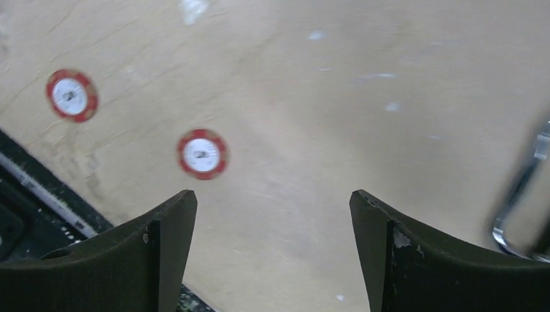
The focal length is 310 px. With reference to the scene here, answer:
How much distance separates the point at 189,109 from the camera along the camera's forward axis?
0.760 ft

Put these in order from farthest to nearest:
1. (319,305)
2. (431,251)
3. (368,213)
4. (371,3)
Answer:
(319,305), (371,3), (368,213), (431,251)

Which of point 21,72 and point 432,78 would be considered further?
point 21,72

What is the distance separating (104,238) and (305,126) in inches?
6.32

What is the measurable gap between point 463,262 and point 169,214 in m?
0.091

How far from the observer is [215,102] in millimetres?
228

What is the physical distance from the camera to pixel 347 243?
248mm

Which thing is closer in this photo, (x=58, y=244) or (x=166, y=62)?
(x=166, y=62)

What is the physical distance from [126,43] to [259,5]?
0.325 ft

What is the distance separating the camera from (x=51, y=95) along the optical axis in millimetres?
237

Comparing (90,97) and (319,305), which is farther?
(319,305)

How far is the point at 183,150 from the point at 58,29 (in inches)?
4.85

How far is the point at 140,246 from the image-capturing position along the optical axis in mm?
88

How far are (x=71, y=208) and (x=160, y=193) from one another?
8.6cm

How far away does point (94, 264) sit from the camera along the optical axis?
0.218ft

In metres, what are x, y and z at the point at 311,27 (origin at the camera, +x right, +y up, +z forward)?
(0.024, 0.084, 0.207)

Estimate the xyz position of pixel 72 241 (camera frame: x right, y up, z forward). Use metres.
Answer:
(-0.181, -0.076, 0.274)

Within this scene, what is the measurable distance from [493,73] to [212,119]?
0.193 m

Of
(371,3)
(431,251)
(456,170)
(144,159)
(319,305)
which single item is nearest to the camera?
(431,251)

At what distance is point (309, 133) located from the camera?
0.227 m

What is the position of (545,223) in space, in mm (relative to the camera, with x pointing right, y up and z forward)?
(198, -49, 223)

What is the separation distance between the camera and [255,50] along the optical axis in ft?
0.705

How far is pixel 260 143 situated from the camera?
233mm
